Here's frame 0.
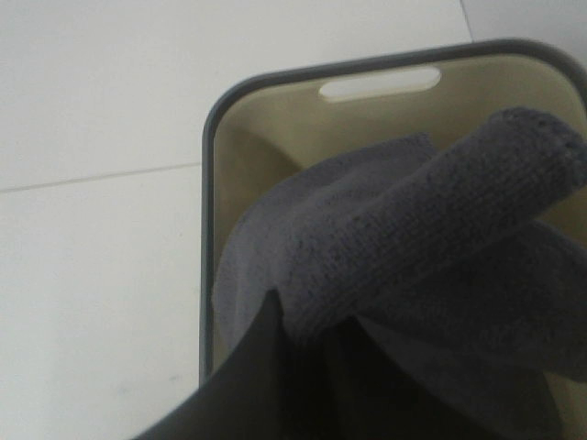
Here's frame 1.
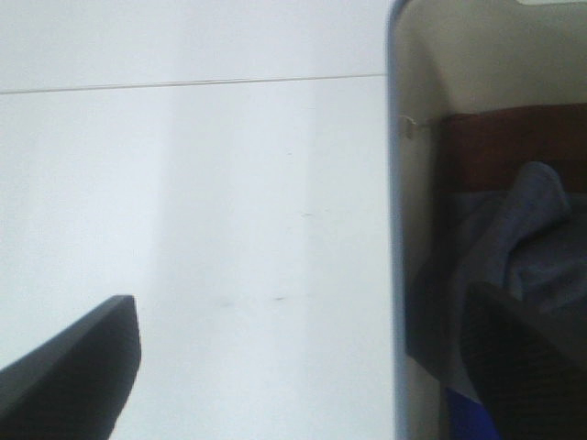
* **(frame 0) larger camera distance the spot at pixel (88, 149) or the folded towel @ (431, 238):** The spot at pixel (88, 149).
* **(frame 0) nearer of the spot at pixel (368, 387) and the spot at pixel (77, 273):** The spot at pixel (368, 387).
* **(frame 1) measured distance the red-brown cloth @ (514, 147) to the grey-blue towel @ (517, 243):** 0.09 metres.
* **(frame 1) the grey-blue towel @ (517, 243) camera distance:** 0.39 metres.
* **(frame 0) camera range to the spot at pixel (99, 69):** 0.59 metres.
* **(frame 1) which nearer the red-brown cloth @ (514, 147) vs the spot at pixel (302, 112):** The red-brown cloth @ (514, 147).
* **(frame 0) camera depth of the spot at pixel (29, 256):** 0.52 metres.
